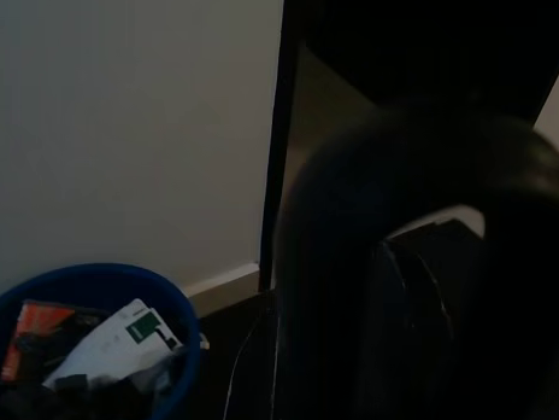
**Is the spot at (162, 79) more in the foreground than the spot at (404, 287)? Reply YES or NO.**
NO.

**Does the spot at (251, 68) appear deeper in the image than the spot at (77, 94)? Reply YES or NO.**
YES.

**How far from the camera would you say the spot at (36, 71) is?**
Around 47.7 centimetres.

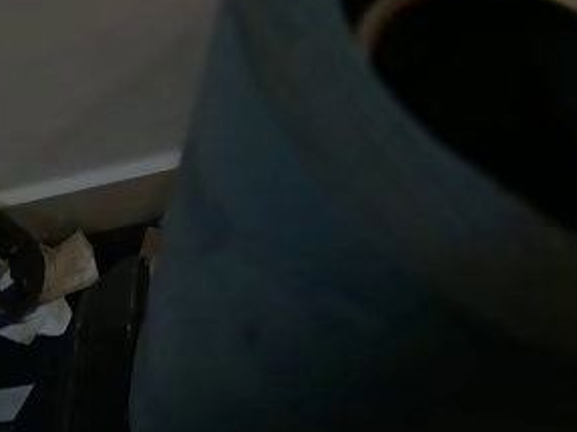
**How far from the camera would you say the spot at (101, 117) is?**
Around 58.6 centimetres.

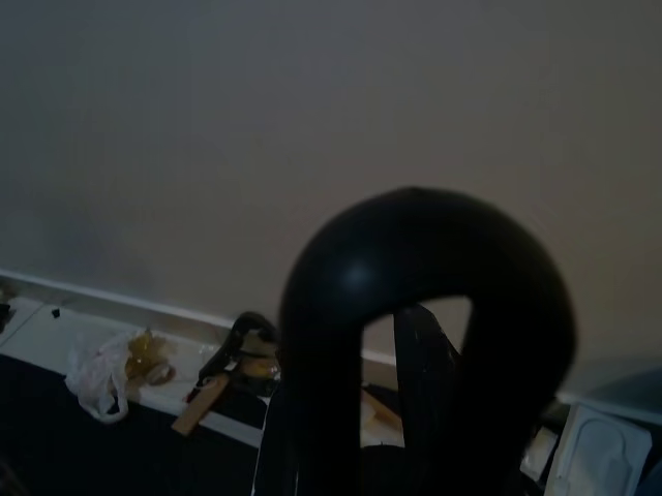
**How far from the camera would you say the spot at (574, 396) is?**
Around 57.1 centimetres.

